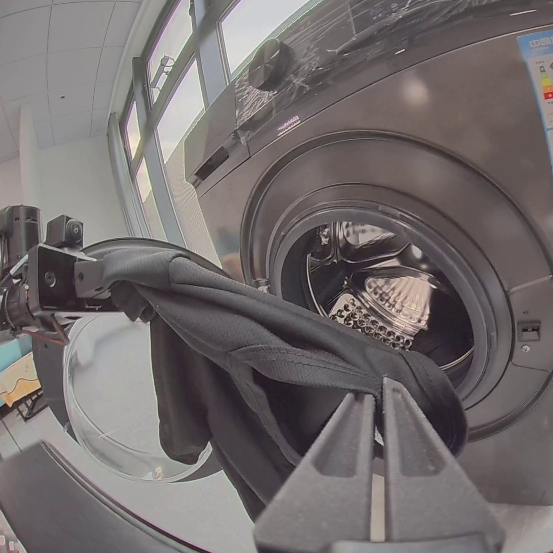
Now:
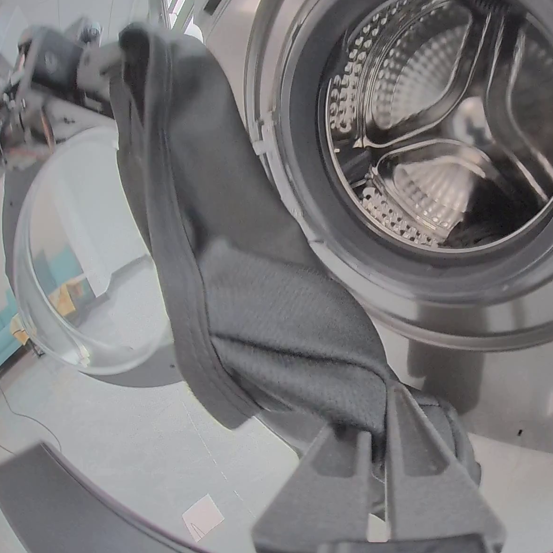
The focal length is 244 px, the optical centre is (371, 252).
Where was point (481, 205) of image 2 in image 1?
[439, 311]
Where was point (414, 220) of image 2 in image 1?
[386, 320]
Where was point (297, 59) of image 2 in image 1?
[284, 255]
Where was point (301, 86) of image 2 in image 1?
[288, 267]
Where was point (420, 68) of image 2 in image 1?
hidden
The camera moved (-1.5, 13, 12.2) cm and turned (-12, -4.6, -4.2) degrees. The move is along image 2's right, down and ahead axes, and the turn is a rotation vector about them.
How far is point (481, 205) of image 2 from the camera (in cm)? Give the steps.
Match in image 1: (439, 311)
Lens distortion: too large to triangulate
Depth ≈ 46.4 cm
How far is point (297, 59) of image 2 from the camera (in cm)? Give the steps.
Match in image 1: (284, 255)
Lens distortion: too large to triangulate
Depth ≈ 20.8 cm
